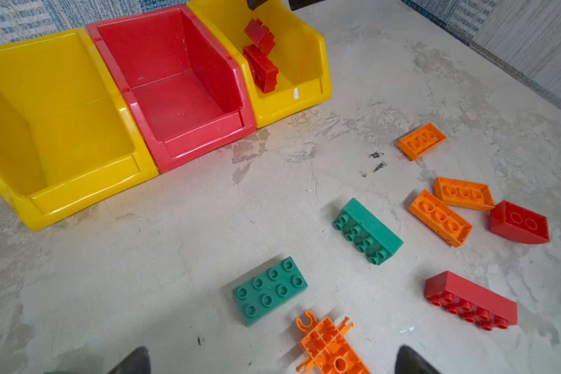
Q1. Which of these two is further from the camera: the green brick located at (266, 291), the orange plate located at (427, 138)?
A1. orange plate

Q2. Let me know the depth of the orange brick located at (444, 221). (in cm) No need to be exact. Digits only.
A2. 29

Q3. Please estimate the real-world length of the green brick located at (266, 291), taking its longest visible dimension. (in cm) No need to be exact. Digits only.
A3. 6

